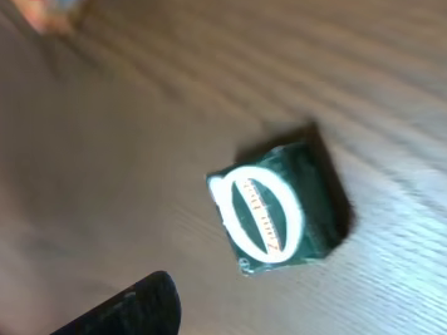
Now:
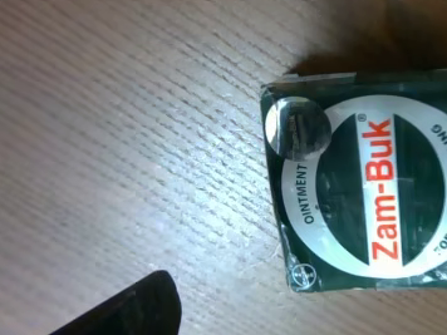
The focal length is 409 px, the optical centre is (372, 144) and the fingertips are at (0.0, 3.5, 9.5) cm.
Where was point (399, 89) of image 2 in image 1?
[248, 164]
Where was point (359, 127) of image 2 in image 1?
[242, 185]
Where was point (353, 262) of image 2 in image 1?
[262, 255]
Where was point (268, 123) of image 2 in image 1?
[209, 190]
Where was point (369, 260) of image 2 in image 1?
[268, 252]
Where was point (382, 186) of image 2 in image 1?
[259, 212]
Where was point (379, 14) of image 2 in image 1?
[259, 126]
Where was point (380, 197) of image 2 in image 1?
[260, 218]
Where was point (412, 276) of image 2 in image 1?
[287, 259]
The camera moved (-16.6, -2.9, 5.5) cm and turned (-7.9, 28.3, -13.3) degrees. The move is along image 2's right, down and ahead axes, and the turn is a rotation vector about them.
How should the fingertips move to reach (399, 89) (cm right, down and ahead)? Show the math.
Same point in image 1: (248, 164)
Lens distortion: small
With the camera's turn undone = (248, 164) rotated by (7.9, -28.3, 13.3) degrees = (-34, 34)
Shift in x = -34 - 399 = -433 px
Pixels from centre = -34 - 372 = -406 px
Depth = (focal length * move right - pixels from centre * move ahead) / shift = (409 * (-16.6) - (-406) * 5.5) / (-433) = (-6789.4 - (-2233)) / (-433) = -4556.4 / (-433) = 10.5 cm
Right of the camera = (x - centre x) * depth / focal length = (399 - 372) * 10.5 / 409 = 0.7 cm
Down from the camera = (y - centre y) * depth / focal length = (89 - 144) * 10.5 / 409 = -1.4 cm
Offset = (right, down, depth) - fingertips = (0.7, -1.4, 10.5) - (0.0, 3.5, 9.5) = (0.7, -4.9, 1.0) cm
Between the fingers? no
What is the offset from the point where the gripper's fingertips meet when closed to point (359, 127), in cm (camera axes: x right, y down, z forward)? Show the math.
Same point in image 1: (242, 185)
Lens distortion: small
With the camera's turn undone = (242, 185) rotated by (7.9, -28.3, 13.3) degrees = (-51, 60)
Shift in x = -51 - 359 = -410 px
Pixels from centre = -51 - 372 = -423 px
Depth = (focal length * move right - pixels from centre * move ahead) / shift = (409 * (-16.6) - (-423) * 5.5) / (-410) = (-6789.4 - (-2326.5)) / (-410) = -4462.9 / (-410) = 10.9 cm
Right of the camera = (x - centre x) * depth / focal length = (359 - 372) * 10.9 / 409 = -0.3 cm
Down from the camera = (y - centre y) * depth / focal length = (127 - 144) * 10.9 / 409 = -0.5 cm
Offset = (right, down, depth) - fingertips = (-0.3, -0.5, 10.9) - (0.0, 3.5, 9.5) = (-0.3, -4.0, 1.4) cm
Between the fingers? no
